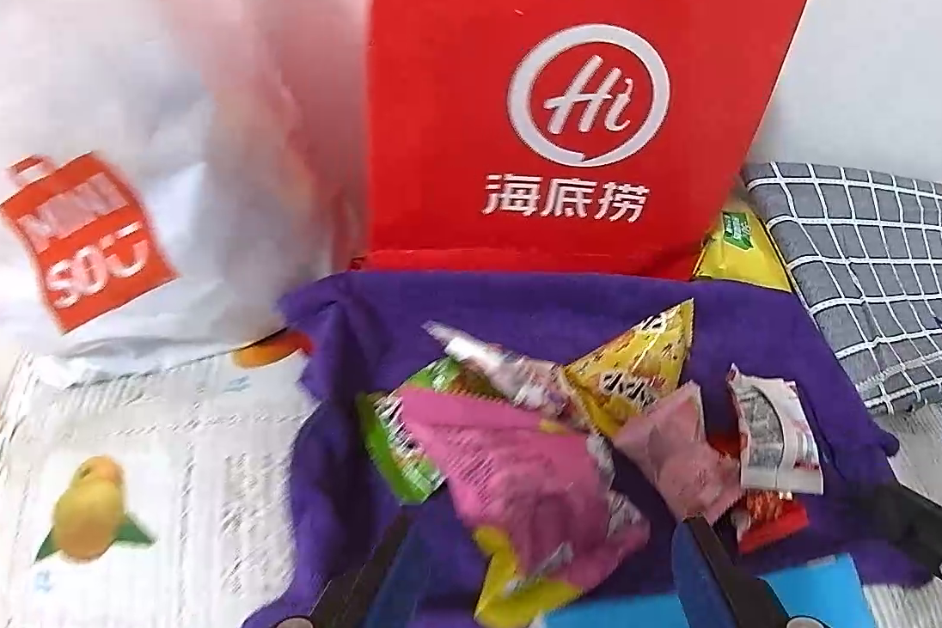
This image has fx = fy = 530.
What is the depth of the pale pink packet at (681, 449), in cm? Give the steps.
Physical size ~ 6.8 cm
Edges: (651, 408), (726, 511)
Size in pixels = sqrt((726 - 651)**2 + (511 - 408)**2) = 127 px
Distance from the camera = focal length * physical size / size in pixels = 530 * 6.8 / 127 = 28.4 cm
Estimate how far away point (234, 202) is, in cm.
20.9
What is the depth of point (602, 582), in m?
0.243
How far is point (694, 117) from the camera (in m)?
0.260
